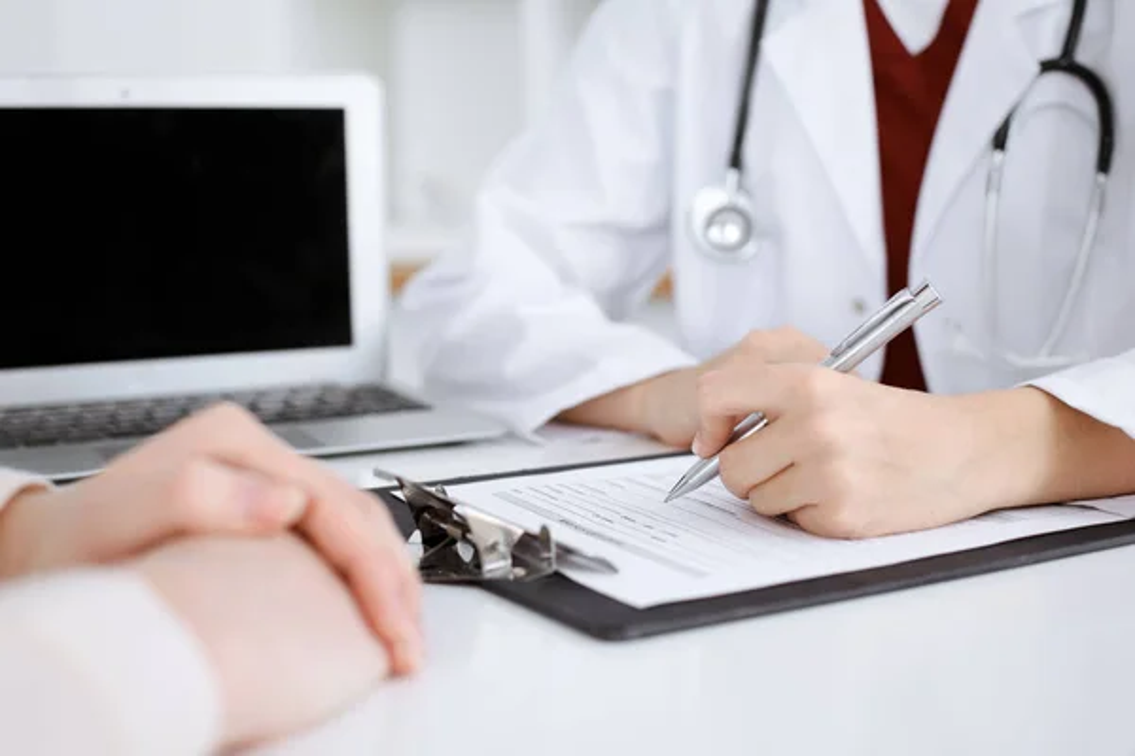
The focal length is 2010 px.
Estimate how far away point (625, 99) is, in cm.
122.4
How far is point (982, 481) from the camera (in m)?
0.806
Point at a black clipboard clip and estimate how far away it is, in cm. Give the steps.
Position in the image: (483, 541)
Opposite edges: (375, 473), (617, 571)
Apparent size = √((617 - 375)² + (571 - 473)²) = 261 px
True size ≈ 9.6 cm
Depth = focal length · true size / apparent size = 2010 · 9.6 / 261 = 73.9 cm
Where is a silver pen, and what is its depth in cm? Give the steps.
Position in the image: (835, 361)
Opposite edges: (666, 498), (933, 288)
Apparent size = √((933 - 666)² + (498 - 288)²) = 340 px
True size ≈ 13.6 cm
Depth = focal length · true size / apparent size = 2010 · 13.6 / 340 = 80.4 cm
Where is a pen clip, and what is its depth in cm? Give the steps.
Position in the image: (874, 322)
Opposite edges: (829, 358), (910, 293)
Apparent size = √((910 - 829)² + (358 - 293)²) = 104 px
True size ≈ 4.1 cm
Depth = focal length · true size / apparent size = 2010 · 4.1 / 104 = 79.2 cm
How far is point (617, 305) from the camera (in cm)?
130.0
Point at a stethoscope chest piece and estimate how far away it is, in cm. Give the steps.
Position in the image: (725, 222)
Opposite edges: (729, 172), (731, 261)
Apparent size = √((731 - 729)² + (261 - 172)²) = 89 px
True size ≈ 5.2 cm
Depth = focal length · true size / apparent size = 2010 · 5.2 / 89 = 117.4 cm
